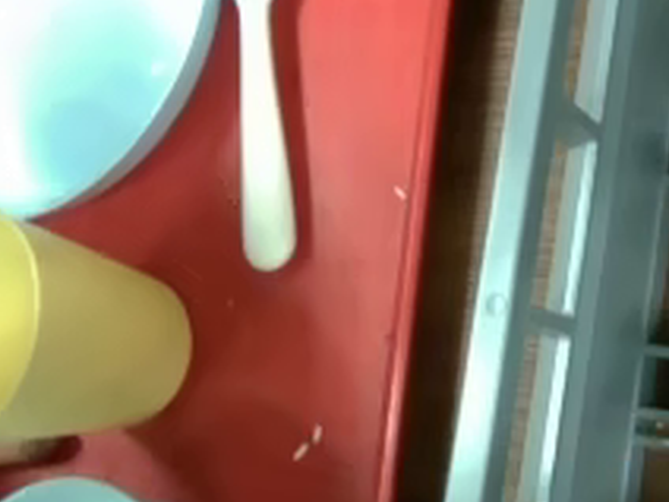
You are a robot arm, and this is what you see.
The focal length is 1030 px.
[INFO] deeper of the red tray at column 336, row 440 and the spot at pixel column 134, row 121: the spot at pixel column 134, row 121
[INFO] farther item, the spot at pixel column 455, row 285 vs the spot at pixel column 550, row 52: the spot at pixel column 455, row 285
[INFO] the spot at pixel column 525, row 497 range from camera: 25.4 cm
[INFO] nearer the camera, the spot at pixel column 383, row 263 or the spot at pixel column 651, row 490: the spot at pixel column 651, row 490
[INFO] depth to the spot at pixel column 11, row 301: 38.2 cm
